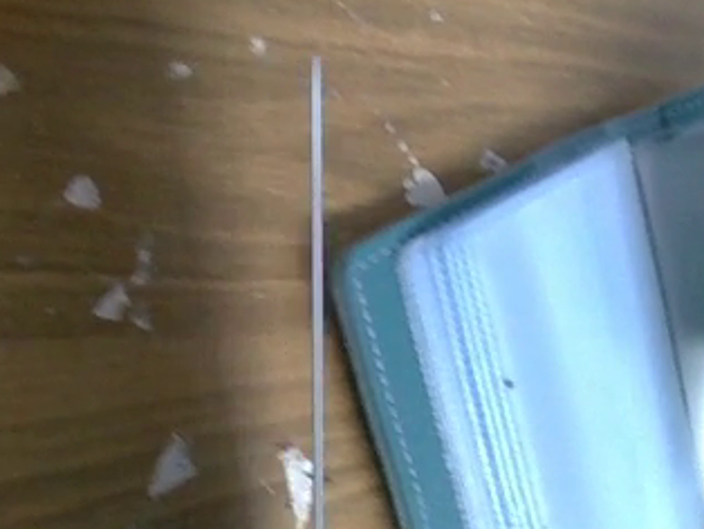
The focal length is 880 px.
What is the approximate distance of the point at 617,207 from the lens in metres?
0.180

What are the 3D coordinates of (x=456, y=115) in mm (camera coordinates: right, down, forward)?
(20, -28, 172)

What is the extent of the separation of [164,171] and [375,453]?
62 millimetres

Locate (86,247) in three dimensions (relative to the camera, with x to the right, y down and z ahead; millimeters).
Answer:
(-37, -2, 122)

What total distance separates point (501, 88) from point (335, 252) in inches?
2.14

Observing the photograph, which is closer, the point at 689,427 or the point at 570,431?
the point at 570,431

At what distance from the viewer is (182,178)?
13.3 centimetres

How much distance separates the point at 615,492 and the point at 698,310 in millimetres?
51

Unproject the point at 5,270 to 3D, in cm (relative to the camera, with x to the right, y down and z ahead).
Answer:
(-4.6, 0.1, 11.5)

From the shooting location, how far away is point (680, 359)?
7.93 inches

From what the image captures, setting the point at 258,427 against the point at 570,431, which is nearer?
the point at 258,427

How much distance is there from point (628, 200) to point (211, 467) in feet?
0.336

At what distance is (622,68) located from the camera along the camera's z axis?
208 mm

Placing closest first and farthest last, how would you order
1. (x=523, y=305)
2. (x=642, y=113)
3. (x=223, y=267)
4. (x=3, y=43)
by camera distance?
(x=3, y=43) < (x=223, y=267) < (x=523, y=305) < (x=642, y=113)

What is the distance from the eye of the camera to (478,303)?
0.153 metres

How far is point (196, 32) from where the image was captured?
0.445 ft

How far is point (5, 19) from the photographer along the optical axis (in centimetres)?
11.7

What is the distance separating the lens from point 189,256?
5.22 inches

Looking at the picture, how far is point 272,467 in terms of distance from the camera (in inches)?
5.54

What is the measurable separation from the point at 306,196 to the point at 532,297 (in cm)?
4.6

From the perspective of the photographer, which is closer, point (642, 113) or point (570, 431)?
point (570, 431)

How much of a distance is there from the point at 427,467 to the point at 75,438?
0.062 m

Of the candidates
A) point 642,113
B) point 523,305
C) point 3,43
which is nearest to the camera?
point 3,43
